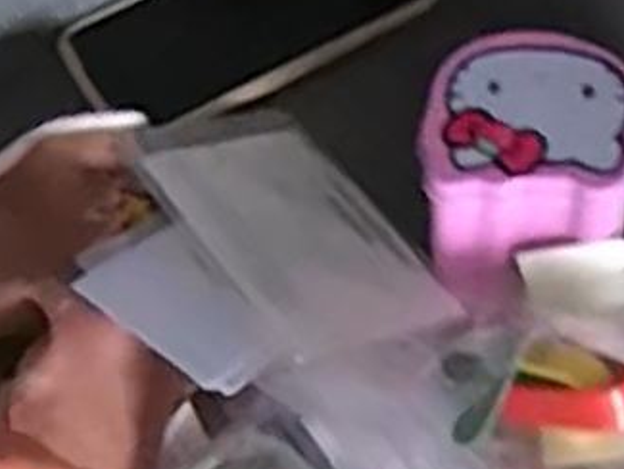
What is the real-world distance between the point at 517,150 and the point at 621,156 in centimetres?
3.7

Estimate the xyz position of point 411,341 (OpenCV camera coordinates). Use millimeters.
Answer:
(38, 40, 498)

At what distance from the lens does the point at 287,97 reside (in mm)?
612

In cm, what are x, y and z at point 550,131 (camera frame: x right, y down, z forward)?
(8.6, -3.7, 47.8)

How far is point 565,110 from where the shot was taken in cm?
48.2

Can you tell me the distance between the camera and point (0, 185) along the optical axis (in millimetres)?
565

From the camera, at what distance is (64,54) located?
2.052 ft

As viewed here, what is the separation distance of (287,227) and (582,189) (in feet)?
0.40

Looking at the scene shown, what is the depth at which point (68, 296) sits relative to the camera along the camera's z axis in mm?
490

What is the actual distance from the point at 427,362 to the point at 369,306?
1.22 inches

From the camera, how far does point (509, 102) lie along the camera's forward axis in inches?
19.13

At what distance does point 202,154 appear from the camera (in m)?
0.56

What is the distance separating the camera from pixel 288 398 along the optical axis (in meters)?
0.51

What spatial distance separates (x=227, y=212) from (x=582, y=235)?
0.473ft

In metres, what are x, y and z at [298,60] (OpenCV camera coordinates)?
(-0.006, -0.078, 0.604)

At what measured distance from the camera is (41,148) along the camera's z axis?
0.56 meters

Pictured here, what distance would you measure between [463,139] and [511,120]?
19 millimetres
